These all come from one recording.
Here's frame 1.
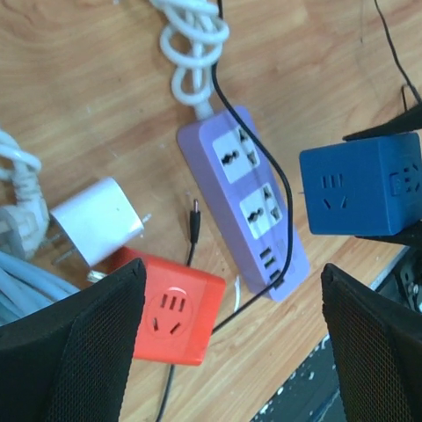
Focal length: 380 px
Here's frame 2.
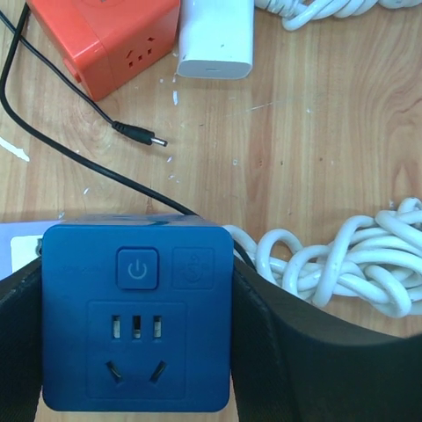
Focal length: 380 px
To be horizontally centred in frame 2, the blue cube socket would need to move right.
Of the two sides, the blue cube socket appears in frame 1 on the right.
